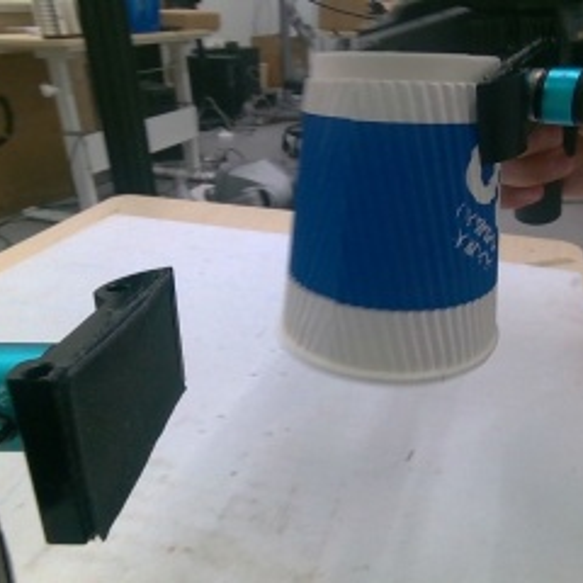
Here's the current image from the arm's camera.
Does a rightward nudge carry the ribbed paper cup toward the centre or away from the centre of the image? away from the centre
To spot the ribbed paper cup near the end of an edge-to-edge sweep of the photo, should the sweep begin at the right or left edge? left
